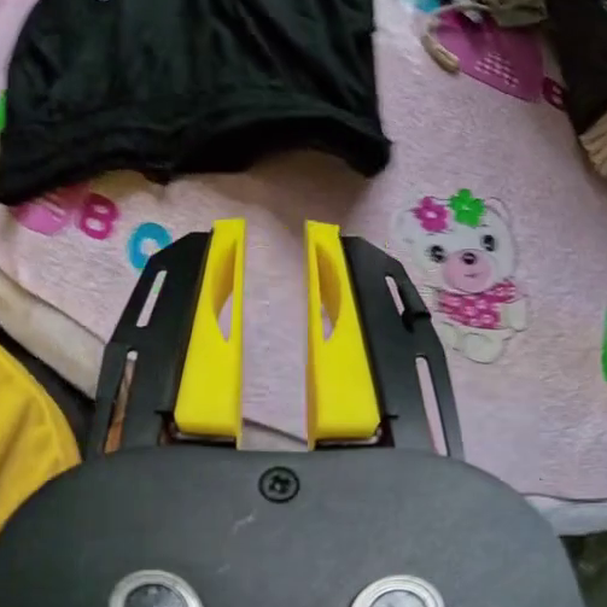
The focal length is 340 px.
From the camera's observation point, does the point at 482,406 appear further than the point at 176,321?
Yes

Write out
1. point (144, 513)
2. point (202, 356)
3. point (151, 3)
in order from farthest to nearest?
point (151, 3) → point (202, 356) → point (144, 513)

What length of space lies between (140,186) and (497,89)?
293 millimetres

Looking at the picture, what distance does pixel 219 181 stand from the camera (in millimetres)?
211

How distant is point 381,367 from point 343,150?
165 mm

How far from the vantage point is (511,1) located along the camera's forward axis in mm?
188

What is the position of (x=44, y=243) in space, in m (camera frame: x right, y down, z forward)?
(-0.195, -0.035, 0.205)

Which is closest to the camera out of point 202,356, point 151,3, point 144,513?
point 144,513

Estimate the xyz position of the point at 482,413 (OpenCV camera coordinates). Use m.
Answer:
(0.121, 0.079, 0.215)

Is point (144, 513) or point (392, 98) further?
point (392, 98)

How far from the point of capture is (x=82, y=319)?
8.27 inches

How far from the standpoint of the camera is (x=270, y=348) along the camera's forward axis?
0.213 meters

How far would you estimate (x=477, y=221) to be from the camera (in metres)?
0.217

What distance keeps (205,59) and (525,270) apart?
283mm

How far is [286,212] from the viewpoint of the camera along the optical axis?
212 mm

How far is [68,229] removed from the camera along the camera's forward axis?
8.15 inches

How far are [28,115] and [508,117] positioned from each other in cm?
40.4

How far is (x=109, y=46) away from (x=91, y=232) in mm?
162

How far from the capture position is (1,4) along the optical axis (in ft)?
0.660

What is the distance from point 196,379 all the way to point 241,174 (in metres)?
0.175

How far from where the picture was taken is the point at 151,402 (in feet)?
0.213

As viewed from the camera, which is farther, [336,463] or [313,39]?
[313,39]

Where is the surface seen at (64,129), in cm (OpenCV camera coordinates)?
(-18.6, -12.6, 19.5)
